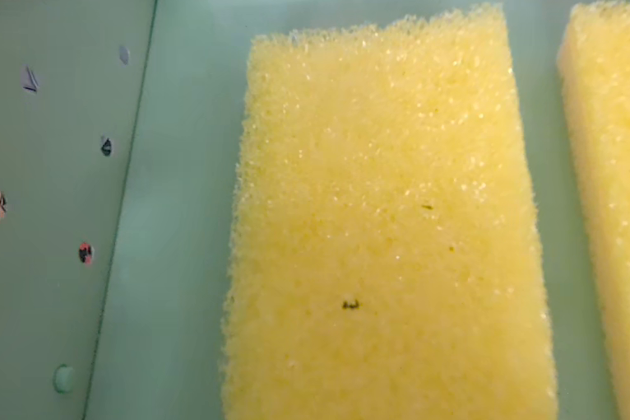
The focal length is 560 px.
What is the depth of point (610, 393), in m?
0.122
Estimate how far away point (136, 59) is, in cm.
17.7
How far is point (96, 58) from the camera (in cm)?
15.7
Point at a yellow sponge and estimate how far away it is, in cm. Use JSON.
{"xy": [391, 411], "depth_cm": 10.9}
